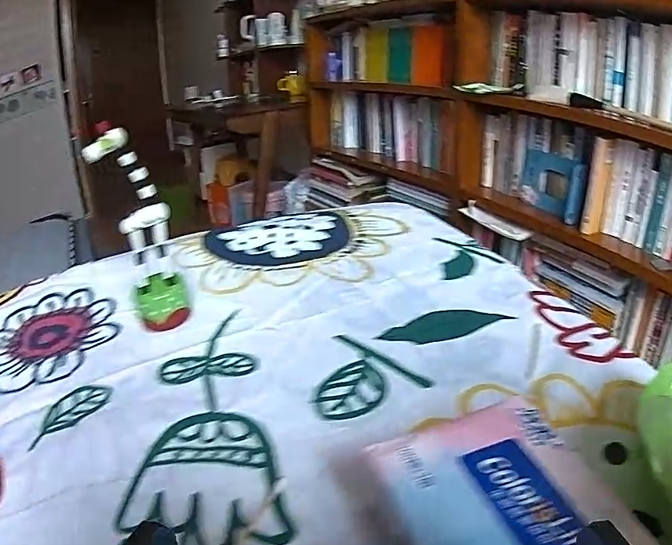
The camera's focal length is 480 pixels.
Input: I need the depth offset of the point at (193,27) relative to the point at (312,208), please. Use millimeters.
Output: Roughly 1795 millimeters
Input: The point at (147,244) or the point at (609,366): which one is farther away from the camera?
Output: The point at (147,244)
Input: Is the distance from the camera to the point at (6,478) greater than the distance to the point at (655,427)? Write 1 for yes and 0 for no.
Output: 1
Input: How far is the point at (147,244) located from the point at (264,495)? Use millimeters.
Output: Roughly 217 millimeters
